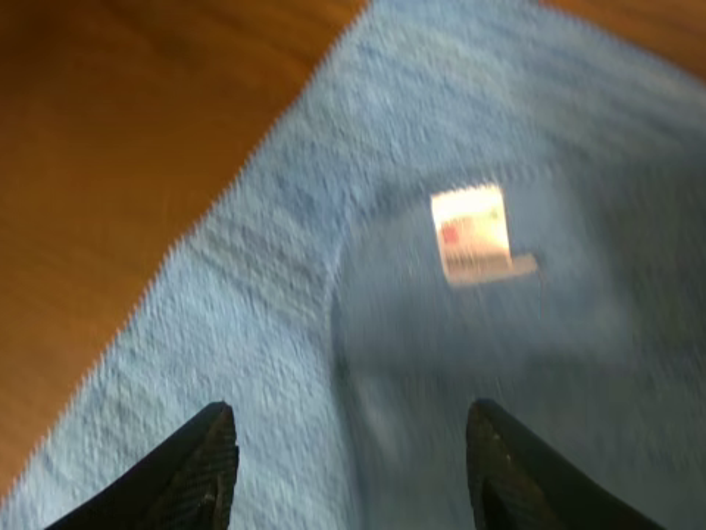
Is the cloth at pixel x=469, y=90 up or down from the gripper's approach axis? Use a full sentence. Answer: For pointing at the cloth at pixel x=469, y=90, the required vertical shift in gripper coordinates is up.
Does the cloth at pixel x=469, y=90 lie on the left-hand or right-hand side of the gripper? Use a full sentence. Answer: Compared with the jaws, the cloth at pixel x=469, y=90 is off to the right.
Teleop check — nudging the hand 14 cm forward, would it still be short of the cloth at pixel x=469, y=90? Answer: nope
